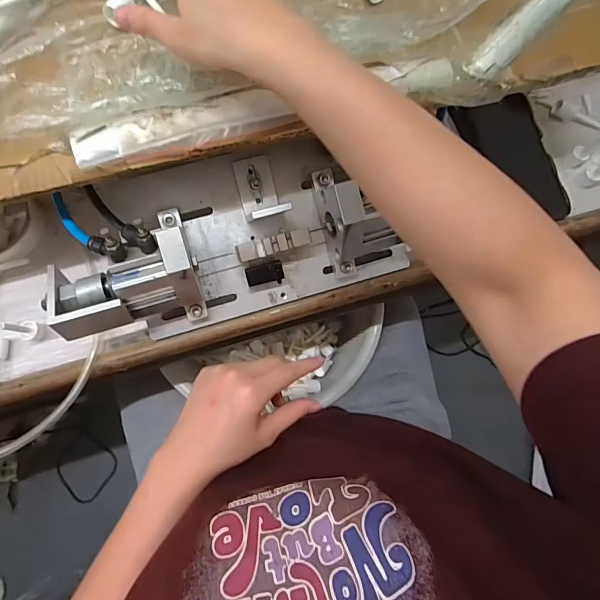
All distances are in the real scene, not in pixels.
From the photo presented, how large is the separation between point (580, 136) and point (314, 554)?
54.2 cm

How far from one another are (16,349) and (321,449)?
1.035 ft

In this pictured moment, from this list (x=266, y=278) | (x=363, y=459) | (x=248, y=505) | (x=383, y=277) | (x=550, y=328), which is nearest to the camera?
(x=550, y=328)

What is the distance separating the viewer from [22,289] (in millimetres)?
388

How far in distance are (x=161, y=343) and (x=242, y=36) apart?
11.19 inches

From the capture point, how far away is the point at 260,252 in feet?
1.19

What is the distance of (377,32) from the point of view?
324 mm

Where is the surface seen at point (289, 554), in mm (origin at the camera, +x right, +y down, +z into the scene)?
(-9, 144, 240)

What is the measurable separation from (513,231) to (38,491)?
1.19m

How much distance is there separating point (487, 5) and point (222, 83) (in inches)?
9.77

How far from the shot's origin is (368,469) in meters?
0.29

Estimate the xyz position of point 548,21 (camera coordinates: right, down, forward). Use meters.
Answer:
(0.204, -0.234, 0.337)

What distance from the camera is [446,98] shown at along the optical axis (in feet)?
1.04

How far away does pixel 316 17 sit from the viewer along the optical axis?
0.33 meters

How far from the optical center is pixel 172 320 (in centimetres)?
38.4

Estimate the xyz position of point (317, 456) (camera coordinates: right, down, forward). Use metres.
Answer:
(0.011, 0.123, 0.331)

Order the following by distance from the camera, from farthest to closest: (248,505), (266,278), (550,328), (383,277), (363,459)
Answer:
1. (383,277)
2. (266,278)
3. (363,459)
4. (248,505)
5. (550,328)

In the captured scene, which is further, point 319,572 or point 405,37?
point 405,37

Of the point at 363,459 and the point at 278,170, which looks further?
the point at 278,170

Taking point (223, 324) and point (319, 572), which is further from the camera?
point (223, 324)

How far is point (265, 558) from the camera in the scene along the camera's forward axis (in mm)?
238

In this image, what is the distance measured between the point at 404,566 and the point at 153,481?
7.29 inches

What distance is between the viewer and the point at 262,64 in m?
0.23
